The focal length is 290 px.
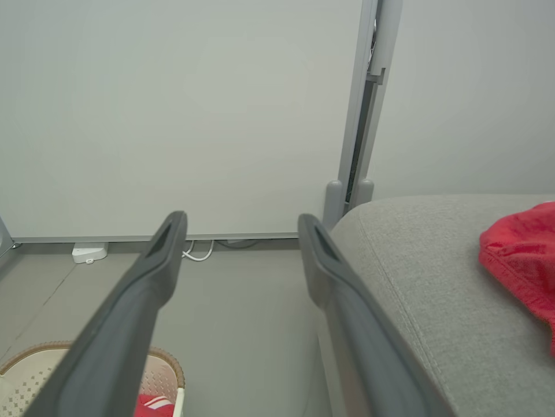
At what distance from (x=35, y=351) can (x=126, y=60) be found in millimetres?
559

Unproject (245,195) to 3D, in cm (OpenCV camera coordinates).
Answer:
(-8.4, -3.4, 73.6)

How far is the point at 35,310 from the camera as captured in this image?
627 mm

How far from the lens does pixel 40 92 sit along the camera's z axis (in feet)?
1.818

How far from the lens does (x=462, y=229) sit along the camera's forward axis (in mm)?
356

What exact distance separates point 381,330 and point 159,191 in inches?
28.56

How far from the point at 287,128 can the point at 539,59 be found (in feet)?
1.798

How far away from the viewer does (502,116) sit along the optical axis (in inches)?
26.83

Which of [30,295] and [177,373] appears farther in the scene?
[30,295]

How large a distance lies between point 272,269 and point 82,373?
758mm

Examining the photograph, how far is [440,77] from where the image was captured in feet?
2.053

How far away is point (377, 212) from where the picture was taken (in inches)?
16.63

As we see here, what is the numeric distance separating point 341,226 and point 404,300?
0.183 m

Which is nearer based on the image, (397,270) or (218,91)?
(397,270)

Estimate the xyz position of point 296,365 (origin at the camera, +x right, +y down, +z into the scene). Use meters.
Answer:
(0.038, 0.313, 0.569)

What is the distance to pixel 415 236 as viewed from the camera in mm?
357

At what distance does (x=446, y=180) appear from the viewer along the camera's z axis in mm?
763

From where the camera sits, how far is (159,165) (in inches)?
26.39

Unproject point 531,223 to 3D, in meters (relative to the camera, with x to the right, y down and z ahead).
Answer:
(0.228, 0.013, 0.272)

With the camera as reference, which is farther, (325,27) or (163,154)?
(163,154)

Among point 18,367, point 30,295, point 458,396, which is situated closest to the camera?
point 458,396

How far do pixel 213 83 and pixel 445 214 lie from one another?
490mm

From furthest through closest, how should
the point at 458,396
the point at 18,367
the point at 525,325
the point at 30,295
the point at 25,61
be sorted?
the point at 30,295 > the point at 25,61 > the point at 18,367 > the point at 525,325 > the point at 458,396
